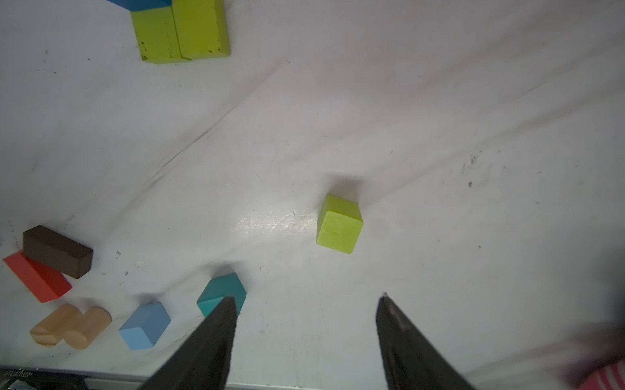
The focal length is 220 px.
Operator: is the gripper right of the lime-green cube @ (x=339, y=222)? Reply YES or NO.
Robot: NO
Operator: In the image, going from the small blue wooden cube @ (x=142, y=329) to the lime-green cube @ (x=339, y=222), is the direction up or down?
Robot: Up
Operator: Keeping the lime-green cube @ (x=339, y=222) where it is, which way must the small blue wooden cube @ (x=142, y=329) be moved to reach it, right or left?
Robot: Right
